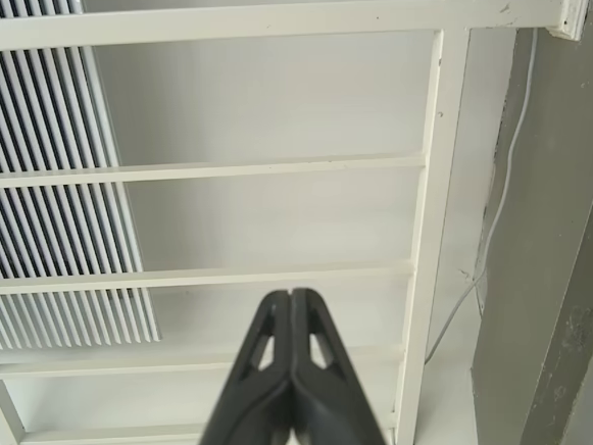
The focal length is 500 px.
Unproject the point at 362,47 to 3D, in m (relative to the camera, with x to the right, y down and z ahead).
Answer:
(0.120, -0.316, 0.937)

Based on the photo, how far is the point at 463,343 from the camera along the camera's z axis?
1112 millimetres

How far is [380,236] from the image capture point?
3.610 ft

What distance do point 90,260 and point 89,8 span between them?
45.4cm

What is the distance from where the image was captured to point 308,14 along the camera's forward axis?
0.676 metres

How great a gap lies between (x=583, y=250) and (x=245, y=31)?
54.5 centimetres

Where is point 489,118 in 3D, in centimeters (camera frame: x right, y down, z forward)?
(36.6, -19.5, 97.6)

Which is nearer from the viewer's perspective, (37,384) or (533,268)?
(533,268)

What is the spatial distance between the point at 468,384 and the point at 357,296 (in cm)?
31.5

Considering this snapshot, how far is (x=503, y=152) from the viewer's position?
0.932 metres

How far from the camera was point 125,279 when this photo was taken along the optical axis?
840 mm

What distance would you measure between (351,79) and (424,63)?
13.5cm

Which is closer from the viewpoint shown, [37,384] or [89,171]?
[89,171]

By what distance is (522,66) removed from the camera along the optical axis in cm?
84.6

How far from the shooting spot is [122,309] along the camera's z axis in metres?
1.009

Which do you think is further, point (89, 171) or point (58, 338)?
point (58, 338)

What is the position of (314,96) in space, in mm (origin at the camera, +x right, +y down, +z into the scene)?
(35, -238, 973)

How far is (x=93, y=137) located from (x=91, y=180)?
3.61 inches

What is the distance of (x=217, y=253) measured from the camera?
110.3 centimetres

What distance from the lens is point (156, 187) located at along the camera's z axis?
1.030m

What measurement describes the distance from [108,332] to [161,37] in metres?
0.643
